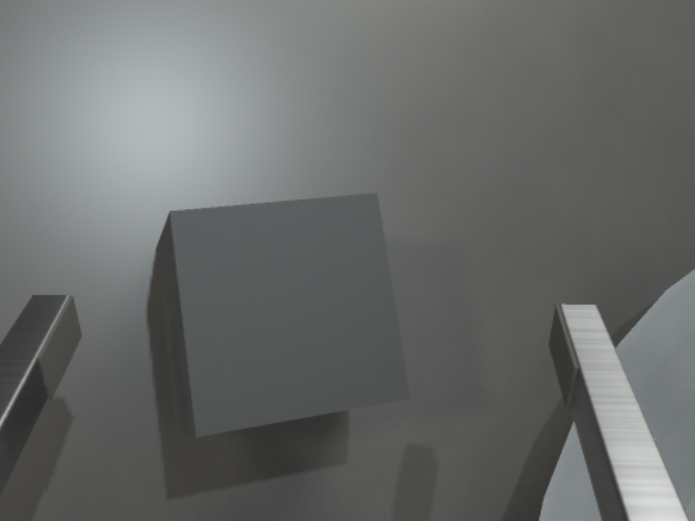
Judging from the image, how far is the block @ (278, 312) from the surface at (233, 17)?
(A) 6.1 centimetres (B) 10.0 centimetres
B

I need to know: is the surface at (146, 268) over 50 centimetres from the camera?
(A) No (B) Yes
A

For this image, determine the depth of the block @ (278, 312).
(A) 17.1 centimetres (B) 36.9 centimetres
A

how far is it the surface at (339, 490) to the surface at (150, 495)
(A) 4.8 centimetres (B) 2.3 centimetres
A

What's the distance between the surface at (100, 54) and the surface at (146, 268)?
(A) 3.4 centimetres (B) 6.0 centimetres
B

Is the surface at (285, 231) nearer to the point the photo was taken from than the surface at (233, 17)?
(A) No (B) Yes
B

